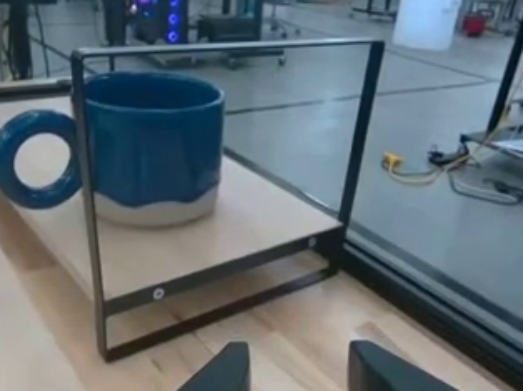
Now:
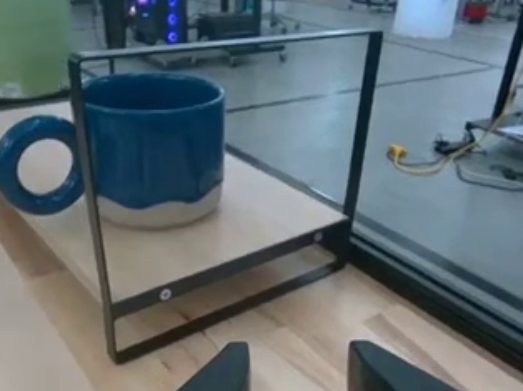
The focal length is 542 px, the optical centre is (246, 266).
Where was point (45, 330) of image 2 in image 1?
[36, 325]
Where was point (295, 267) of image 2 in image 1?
[288, 271]
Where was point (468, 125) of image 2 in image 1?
[463, 137]
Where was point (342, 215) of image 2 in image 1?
[336, 222]
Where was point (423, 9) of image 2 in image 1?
[423, 20]
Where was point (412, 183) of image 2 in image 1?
[405, 193]
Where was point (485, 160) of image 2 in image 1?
[478, 173]
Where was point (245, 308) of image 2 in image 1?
[236, 311]
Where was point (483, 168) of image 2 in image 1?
[476, 181]
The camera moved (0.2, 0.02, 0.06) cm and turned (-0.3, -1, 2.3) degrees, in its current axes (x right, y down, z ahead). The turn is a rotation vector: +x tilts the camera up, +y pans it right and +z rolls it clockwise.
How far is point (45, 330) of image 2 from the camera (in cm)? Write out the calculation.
Same point in image 1: (36, 325)
Lens distortion: small
With the camera's turn undone = (36, 325) rotated by (0.3, 1, -2.3) degrees = (49, 330)
Disparity in x = 49 - 45 = 4 px, too small to triangulate
Depth ≈ 35.8 cm
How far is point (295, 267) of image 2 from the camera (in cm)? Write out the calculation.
Same point in image 1: (288, 271)
Lens distortion: small
With the camera's turn undone = (288, 271) rotated by (0.3, 1, -2.3) degrees = (298, 266)
Disparity in x = 298 - 295 = 3 px, too small to triangulate
Depth ≈ 43.3 cm
